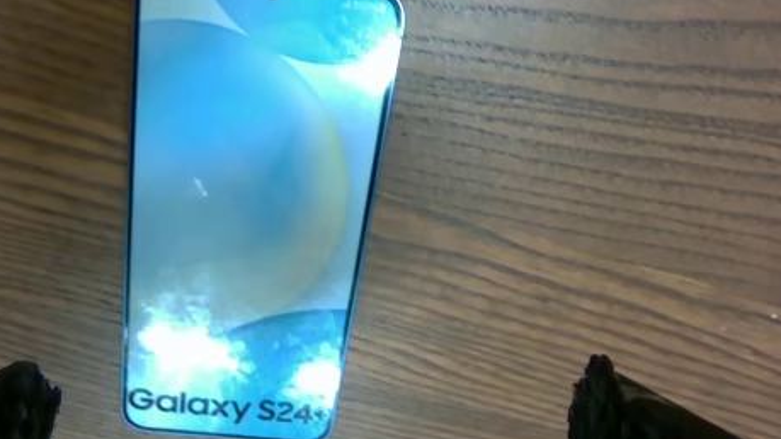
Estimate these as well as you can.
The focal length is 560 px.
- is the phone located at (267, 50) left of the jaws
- Yes
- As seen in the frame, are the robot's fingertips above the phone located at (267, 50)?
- No
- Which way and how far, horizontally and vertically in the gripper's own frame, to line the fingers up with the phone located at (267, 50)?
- Left: 0.5 in, up: 1.6 in
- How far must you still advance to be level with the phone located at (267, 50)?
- 3.5 in
